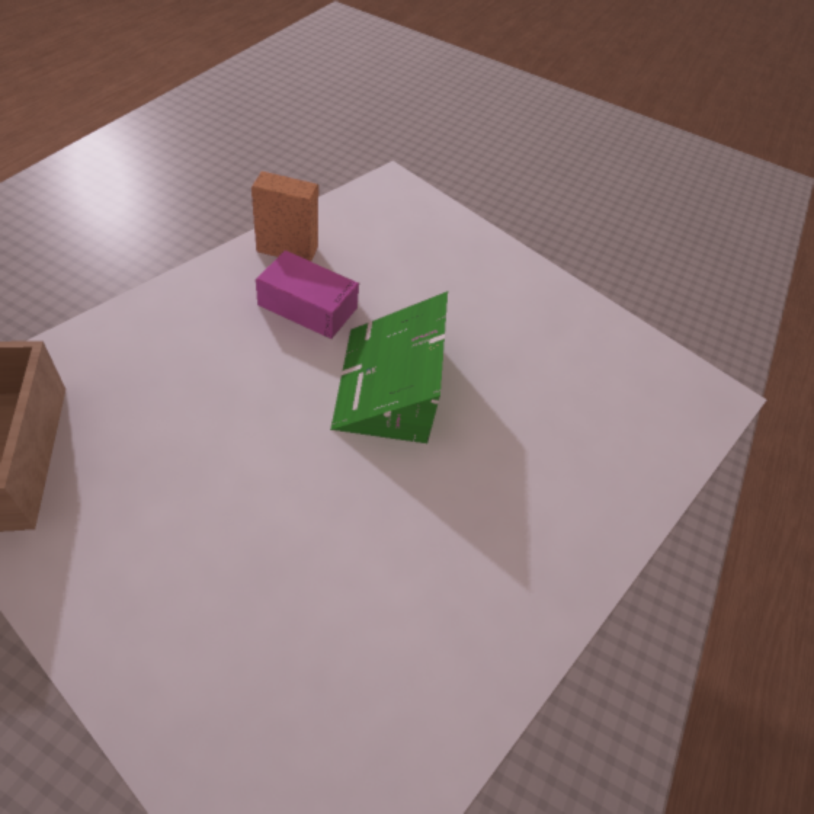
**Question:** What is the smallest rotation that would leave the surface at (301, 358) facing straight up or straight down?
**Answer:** 0 deg

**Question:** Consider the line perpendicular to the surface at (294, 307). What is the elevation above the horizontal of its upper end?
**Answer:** 0 deg

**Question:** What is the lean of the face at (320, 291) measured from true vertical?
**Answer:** 90 deg

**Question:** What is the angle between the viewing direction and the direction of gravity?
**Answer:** 38 deg

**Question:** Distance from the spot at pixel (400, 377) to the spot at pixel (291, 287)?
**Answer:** 4 in

